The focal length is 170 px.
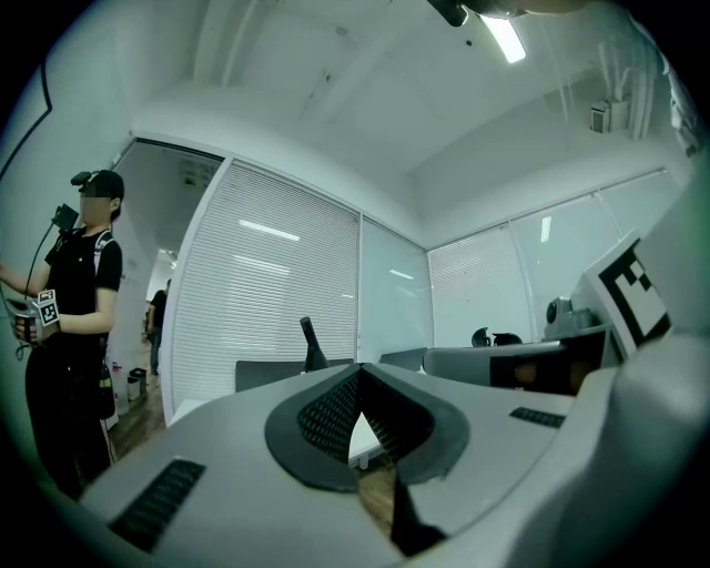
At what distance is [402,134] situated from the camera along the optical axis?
5.586 feet

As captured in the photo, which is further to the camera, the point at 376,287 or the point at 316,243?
the point at 376,287

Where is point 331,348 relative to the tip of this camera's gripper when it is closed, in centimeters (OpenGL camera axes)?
(-18.5, -41.5, -102.5)

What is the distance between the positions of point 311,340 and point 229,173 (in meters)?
1.250

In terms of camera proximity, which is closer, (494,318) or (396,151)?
(494,318)

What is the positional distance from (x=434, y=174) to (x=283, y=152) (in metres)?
2.175

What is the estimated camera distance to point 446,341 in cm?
181.2

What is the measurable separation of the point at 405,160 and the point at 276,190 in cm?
198.2

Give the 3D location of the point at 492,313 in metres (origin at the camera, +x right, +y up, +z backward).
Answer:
(1.431, -0.320, -1.467)

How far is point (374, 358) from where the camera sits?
132.9 cm

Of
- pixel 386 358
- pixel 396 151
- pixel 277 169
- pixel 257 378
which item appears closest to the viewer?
pixel 257 378

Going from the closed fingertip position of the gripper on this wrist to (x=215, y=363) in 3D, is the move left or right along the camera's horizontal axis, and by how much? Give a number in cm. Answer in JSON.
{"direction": "left", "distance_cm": 76.2}

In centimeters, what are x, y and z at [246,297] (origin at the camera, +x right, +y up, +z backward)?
(-63.6, -8.6, -87.2)

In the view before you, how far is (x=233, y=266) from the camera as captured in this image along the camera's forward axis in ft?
2.798

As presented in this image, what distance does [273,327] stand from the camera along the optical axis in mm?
933

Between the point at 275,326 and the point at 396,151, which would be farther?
the point at 396,151

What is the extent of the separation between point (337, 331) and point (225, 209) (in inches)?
44.63

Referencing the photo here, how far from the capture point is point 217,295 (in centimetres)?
77.5

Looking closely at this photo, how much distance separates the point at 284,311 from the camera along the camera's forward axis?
0.995 metres

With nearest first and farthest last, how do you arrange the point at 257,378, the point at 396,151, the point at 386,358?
the point at 257,378
the point at 386,358
the point at 396,151

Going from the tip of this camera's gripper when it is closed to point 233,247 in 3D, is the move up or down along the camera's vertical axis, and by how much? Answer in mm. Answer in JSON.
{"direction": "up", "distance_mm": 266}

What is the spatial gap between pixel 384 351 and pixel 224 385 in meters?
1.207

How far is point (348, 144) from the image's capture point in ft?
5.507

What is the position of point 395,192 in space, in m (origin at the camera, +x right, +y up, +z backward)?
(0.528, 1.220, -2.055)

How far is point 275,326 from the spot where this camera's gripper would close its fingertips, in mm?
993

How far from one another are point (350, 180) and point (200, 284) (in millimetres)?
1578

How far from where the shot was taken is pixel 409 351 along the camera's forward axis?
61.65 inches
